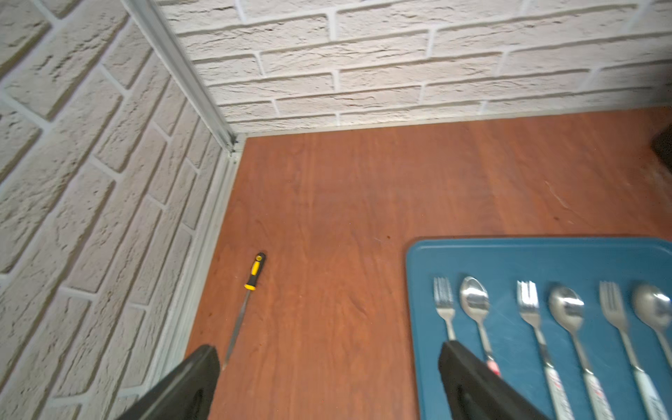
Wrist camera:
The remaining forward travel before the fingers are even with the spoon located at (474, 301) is 190 millimetres.
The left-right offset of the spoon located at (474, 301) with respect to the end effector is 209 millimetres right.
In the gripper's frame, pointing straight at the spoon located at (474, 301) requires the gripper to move down.
